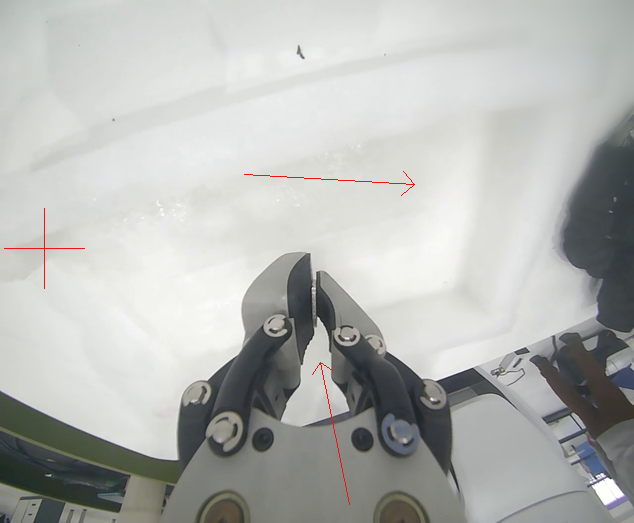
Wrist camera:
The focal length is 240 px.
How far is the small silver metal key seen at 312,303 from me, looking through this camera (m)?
Approx. 0.126 metres.
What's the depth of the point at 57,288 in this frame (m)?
Approx. 0.131 metres.
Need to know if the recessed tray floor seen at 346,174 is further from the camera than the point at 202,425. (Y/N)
Y.
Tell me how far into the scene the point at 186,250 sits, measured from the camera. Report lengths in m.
Approx. 0.128 metres.
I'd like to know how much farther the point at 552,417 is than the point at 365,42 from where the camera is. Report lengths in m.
Approx. 3.431 metres.
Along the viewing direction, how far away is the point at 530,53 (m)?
Approx. 0.104 metres.
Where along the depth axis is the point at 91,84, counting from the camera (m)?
Approx. 0.089 metres.
